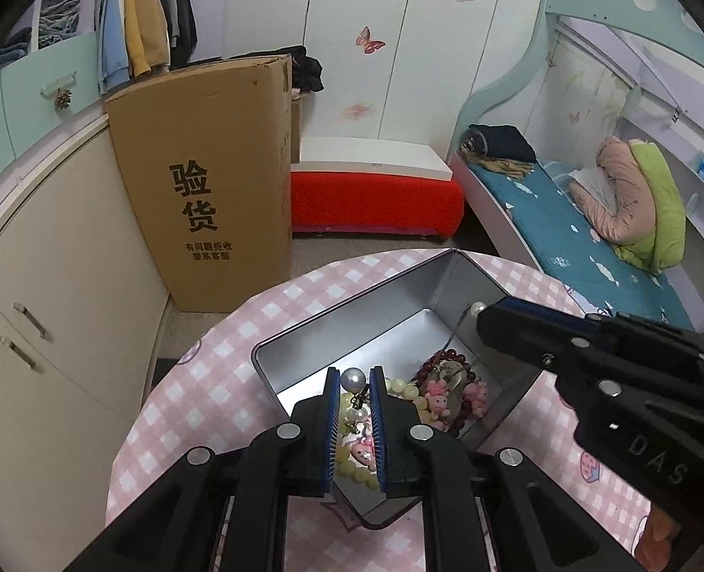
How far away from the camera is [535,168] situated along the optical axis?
1321mm

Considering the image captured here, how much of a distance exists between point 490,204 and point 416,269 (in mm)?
1083

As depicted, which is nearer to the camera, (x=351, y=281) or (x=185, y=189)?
(x=351, y=281)

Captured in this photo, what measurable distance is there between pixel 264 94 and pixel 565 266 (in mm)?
984

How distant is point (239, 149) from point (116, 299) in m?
0.52

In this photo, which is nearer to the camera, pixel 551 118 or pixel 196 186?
pixel 196 186

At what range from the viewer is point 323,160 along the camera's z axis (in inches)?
42.37

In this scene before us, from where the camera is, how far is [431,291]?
0.21 meters

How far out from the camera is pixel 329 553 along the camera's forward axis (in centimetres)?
11.2

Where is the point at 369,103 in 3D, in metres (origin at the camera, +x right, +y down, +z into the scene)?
(0.075, -0.850, 1.175)

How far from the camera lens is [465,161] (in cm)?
123.1

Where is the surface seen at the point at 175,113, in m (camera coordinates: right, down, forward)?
(-0.395, -0.393, 0.488)

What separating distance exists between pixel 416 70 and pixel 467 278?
132.4cm

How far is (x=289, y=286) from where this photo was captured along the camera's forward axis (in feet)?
0.77

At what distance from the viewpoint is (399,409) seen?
89 millimetres

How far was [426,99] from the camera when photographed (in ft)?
3.83

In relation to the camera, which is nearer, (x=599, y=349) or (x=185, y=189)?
(x=599, y=349)

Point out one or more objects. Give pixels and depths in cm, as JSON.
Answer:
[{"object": "round table", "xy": [203, 392], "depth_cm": 17.0}, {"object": "cardboard box", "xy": [203, 193], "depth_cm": 67.0}, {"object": "metal tin", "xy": [355, 335], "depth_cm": 17.9}, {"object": "grey pearl earring", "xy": [353, 379], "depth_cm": 13.0}]
